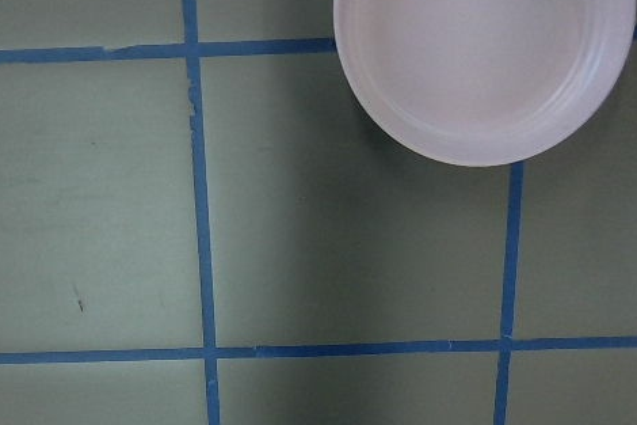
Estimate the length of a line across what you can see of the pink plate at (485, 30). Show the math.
True span ≈ 20.2 cm
Edge pixels: (335, 40), (632, 40)
Span in pixels = 632 - 335 = 297 px
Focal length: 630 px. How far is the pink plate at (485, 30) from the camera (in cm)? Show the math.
Distance = focal length × true span / span in pixels = 630 × 20.2 / 297 = 42.8 cm
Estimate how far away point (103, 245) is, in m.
0.499
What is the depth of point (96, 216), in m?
0.493
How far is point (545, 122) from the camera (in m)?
0.447
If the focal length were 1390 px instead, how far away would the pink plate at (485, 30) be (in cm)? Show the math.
Distance = focal length × true span / span in pixels = 1390 × 20.2 / 297 = 94.5 cm
